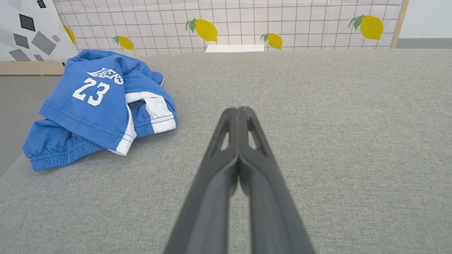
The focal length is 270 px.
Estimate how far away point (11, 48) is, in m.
1.15
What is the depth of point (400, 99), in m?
0.34
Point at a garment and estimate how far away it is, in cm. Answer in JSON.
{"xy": [108, 107], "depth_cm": 30.1}
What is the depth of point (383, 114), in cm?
31.5
